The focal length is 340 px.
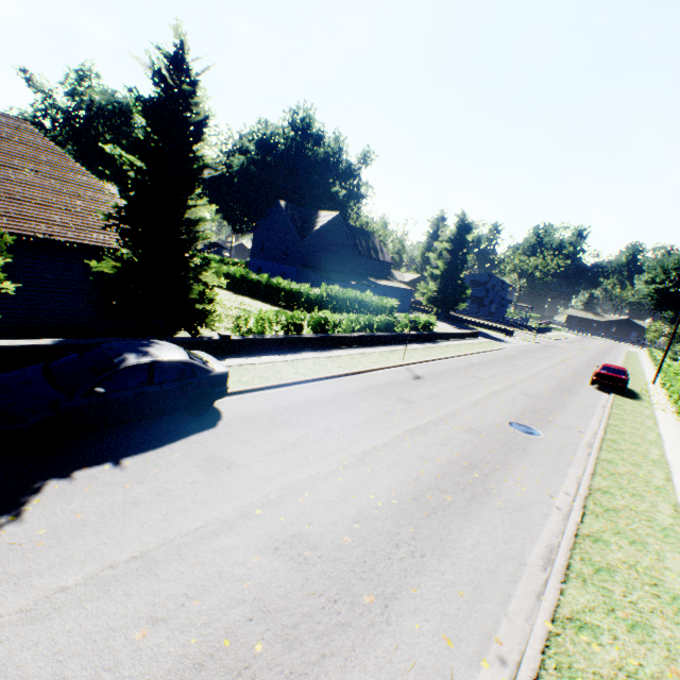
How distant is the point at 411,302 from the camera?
69312 millimetres

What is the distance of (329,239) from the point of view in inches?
1747

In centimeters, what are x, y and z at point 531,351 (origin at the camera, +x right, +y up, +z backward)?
(2004, -117, -3553)

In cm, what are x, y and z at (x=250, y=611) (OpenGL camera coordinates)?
(-115, -347, -435)

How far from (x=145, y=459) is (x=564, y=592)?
25.8 ft

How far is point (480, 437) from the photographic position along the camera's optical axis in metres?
11.2

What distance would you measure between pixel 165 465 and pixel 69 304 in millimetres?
10158

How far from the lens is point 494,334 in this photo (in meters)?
45.5

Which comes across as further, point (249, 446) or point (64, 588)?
point (249, 446)

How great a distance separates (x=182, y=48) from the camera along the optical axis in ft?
36.4

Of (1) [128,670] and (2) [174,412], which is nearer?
(1) [128,670]

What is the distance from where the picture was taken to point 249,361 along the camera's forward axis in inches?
543

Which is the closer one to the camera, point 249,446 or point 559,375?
point 249,446

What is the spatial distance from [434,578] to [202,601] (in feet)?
11.3

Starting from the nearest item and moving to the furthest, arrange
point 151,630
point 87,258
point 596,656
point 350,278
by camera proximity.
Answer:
point 151,630 → point 596,656 → point 87,258 → point 350,278

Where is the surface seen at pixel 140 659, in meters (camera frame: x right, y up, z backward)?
(-2.14, -3.42, -3.65)

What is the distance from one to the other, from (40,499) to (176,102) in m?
11.8

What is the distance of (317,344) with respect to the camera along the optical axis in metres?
18.1

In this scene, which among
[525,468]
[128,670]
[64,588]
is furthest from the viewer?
[525,468]

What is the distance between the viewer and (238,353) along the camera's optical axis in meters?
14.6

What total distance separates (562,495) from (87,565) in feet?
32.7

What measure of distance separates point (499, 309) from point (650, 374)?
35010 mm

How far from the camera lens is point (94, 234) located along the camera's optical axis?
1322 centimetres
